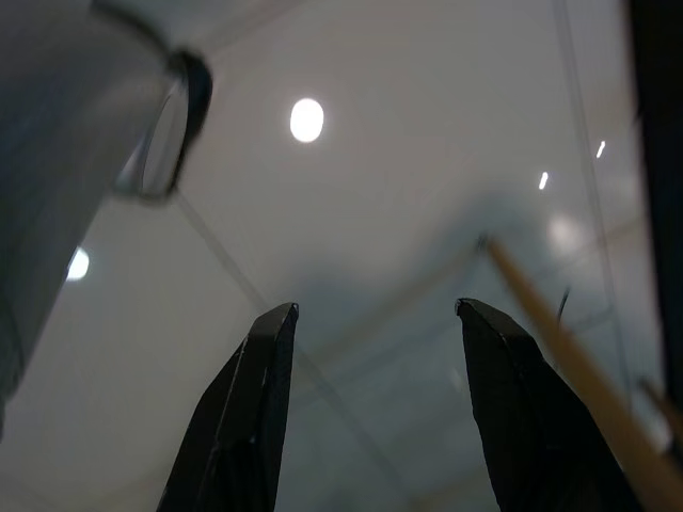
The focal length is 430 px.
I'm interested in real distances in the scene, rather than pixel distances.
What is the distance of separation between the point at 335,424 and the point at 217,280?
40.9 cm

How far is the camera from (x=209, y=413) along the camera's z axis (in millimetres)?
84

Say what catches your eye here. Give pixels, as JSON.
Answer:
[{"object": "thin wooden stick", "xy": [566, 353]}]

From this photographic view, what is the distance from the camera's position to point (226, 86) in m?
0.585

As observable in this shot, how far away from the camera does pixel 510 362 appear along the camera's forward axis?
0.283 feet

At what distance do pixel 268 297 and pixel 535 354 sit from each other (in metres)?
0.695

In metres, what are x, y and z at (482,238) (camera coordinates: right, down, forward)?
(0.261, -0.024, 0.793)

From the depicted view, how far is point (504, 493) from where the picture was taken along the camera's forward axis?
0.082m

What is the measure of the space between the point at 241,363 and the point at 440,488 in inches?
43.97

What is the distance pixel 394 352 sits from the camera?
840 millimetres

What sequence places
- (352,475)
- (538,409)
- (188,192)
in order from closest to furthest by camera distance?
(538,409), (188,192), (352,475)

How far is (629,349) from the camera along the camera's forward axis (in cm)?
91.5

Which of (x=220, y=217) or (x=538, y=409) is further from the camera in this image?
(x=220, y=217)

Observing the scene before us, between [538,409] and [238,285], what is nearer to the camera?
[538,409]

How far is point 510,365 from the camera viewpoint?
86 mm

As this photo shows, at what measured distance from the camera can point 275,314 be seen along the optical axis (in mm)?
105

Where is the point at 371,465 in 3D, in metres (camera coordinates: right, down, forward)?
(0.070, 0.486, 0.978)

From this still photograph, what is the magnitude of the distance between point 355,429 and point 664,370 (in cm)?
66.7
